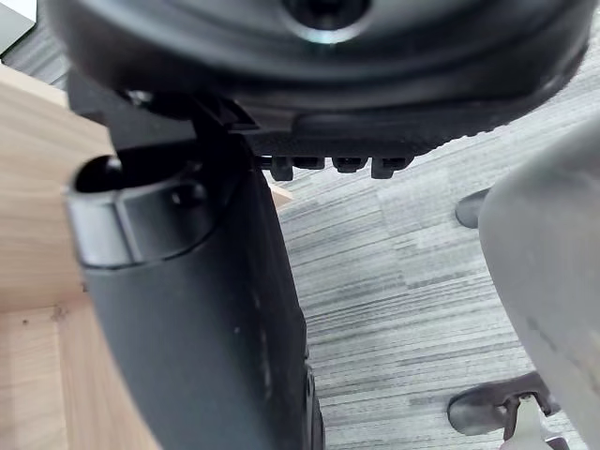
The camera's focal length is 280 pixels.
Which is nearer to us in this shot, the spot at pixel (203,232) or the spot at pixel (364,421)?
That's the spot at pixel (203,232).
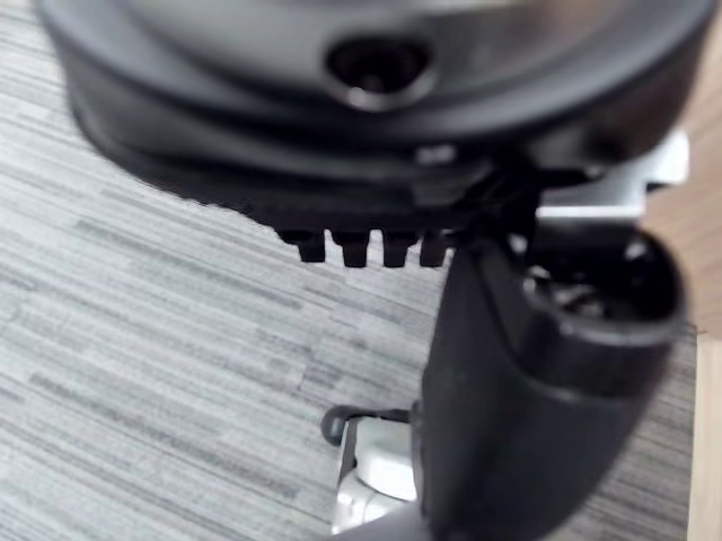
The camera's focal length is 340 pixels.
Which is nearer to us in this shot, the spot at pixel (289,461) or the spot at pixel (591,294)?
That's the spot at pixel (591,294).
